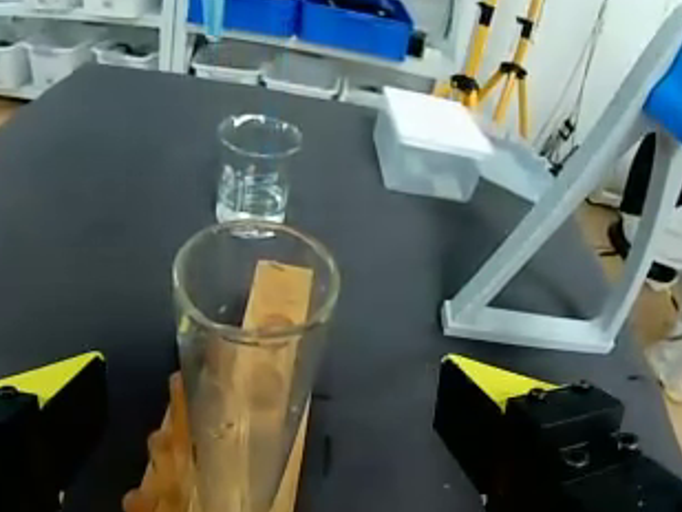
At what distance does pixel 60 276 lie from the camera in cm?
29.2

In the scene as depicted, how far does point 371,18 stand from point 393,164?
127.9 cm

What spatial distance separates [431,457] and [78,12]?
195.8 cm

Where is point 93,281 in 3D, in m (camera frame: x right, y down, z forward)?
(-0.174, 0.022, 0.298)

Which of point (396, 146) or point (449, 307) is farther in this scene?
point (396, 146)

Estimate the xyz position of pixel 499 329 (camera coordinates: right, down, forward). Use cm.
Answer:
(12.3, 5.9, 34.2)

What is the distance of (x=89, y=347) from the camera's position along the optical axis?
0.26 meters

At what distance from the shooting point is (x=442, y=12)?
2.01m

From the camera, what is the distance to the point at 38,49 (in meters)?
1.58

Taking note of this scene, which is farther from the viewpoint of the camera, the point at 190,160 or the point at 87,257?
the point at 190,160

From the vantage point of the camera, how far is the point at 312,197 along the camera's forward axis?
44.0 cm

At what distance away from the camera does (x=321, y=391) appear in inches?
11.16

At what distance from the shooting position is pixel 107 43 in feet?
5.89

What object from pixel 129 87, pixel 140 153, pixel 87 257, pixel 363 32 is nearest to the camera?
pixel 87 257

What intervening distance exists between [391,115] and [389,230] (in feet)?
0.44

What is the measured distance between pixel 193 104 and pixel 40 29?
2.06 m

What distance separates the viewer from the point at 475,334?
34.2 cm

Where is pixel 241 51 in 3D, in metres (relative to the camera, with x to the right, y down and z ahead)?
(-0.431, -0.909, 1.904)

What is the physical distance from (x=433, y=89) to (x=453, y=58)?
20.3 cm

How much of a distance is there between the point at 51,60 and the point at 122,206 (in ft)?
5.97

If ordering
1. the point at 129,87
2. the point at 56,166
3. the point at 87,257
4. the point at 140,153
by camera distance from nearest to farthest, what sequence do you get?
the point at 87,257 < the point at 56,166 < the point at 140,153 < the point at 129,87

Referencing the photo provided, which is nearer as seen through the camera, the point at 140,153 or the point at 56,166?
the point at 56,166

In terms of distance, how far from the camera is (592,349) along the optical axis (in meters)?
0.35
